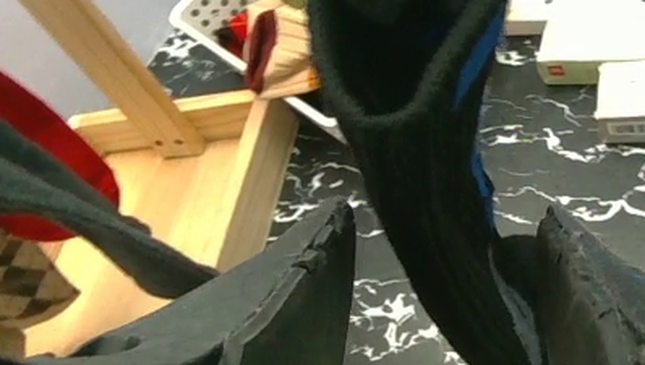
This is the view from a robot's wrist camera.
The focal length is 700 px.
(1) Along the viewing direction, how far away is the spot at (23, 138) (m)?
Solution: around 0.395m
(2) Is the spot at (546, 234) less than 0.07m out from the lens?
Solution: no
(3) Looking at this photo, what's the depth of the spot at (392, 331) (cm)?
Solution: around 51.1cm
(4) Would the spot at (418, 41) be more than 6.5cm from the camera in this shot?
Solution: yes
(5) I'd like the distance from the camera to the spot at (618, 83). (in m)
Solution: around 0.495m
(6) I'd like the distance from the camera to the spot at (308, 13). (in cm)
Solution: around 13.4cm
